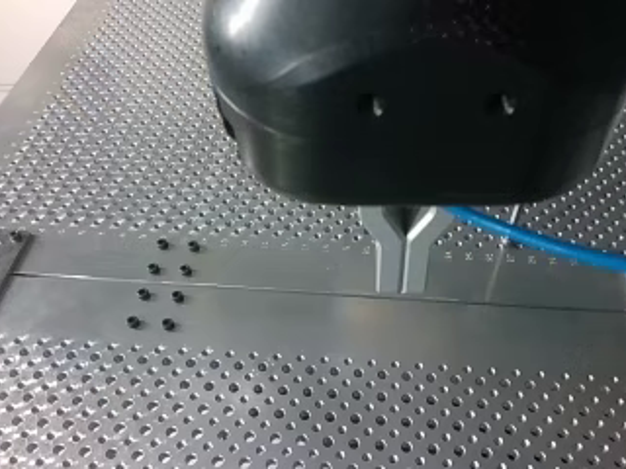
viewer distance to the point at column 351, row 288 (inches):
21.5
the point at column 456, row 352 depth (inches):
19.5
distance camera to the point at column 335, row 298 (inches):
21.2
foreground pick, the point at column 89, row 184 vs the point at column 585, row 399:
point at column 585, row 399
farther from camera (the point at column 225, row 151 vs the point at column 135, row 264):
point at column 225, row 151
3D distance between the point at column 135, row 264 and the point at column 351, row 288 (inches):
8.1
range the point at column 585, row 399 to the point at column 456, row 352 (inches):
4.2
